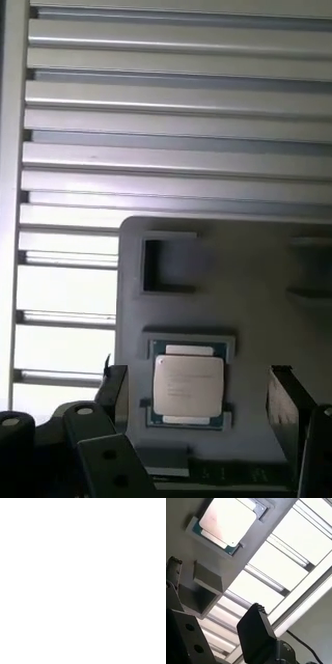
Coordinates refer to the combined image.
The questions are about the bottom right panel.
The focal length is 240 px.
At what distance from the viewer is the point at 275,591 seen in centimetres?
29.0

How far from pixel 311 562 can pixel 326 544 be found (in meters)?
0.024

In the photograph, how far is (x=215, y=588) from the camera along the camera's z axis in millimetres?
228

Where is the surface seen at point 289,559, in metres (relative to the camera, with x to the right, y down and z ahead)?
(0.043, -0.023, 0.274)

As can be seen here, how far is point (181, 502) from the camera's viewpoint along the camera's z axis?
8.60 inches

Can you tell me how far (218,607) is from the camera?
0.288 m

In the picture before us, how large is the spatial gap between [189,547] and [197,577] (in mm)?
39

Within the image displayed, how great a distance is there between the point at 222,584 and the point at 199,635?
0.185m

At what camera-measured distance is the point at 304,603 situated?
0.301 meters

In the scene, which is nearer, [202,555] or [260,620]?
[260,620]

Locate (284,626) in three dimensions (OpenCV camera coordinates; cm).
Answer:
(4.5, 5.9, 31.4)

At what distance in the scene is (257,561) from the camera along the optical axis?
0.269 m

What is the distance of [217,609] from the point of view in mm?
289

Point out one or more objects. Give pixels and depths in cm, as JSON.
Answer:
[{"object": "cpu", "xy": [228, 517], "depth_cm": 21.9}]

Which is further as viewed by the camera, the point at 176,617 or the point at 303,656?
the point at 303,656

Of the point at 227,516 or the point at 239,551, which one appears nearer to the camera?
the point at 227,516

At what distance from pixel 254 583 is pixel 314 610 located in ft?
0.578

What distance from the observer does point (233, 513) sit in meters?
0.218
